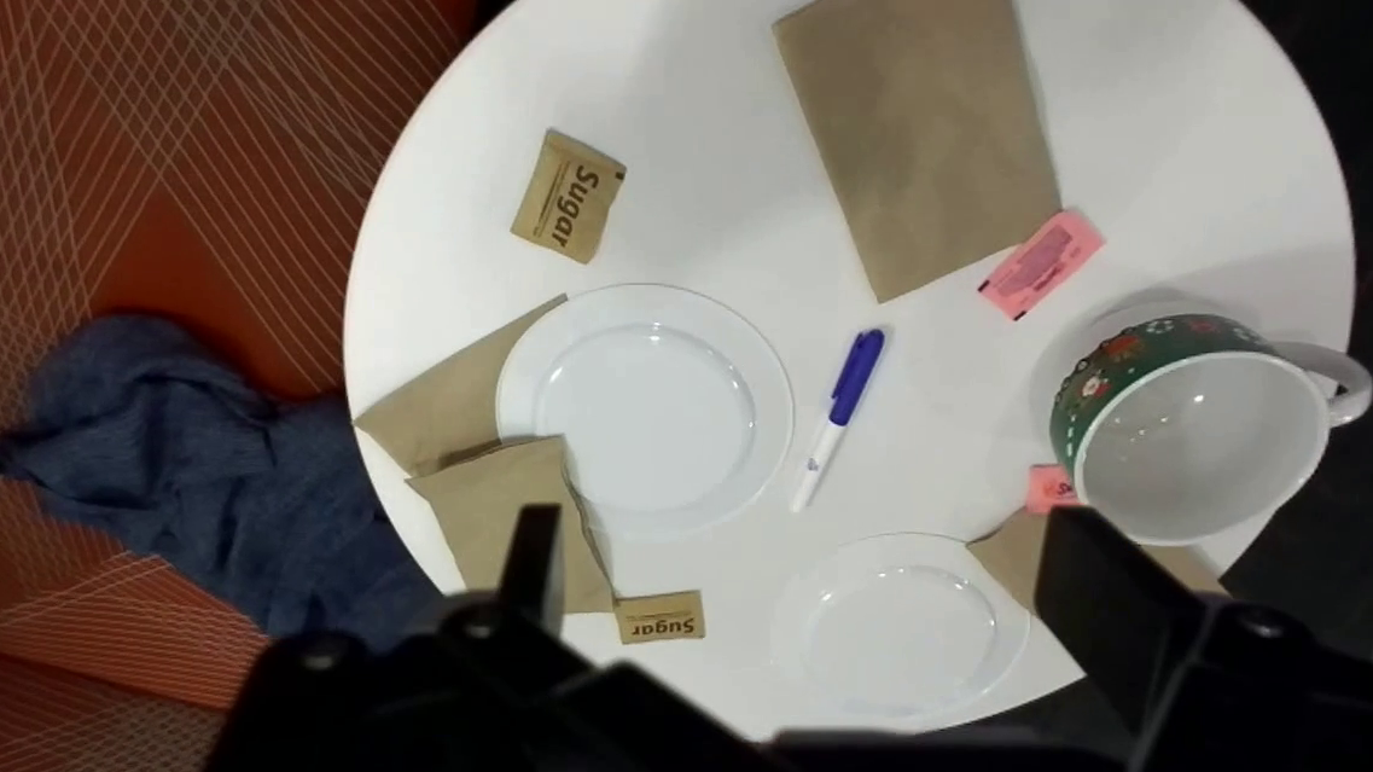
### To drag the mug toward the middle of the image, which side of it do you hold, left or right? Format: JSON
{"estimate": "left"}

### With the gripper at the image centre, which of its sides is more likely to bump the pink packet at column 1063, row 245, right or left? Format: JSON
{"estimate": "right"}

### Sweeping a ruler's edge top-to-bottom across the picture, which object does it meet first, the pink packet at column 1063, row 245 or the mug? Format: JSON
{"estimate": "the pink packet"}

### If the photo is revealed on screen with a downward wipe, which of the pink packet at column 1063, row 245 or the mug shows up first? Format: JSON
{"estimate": "the pink packet"}

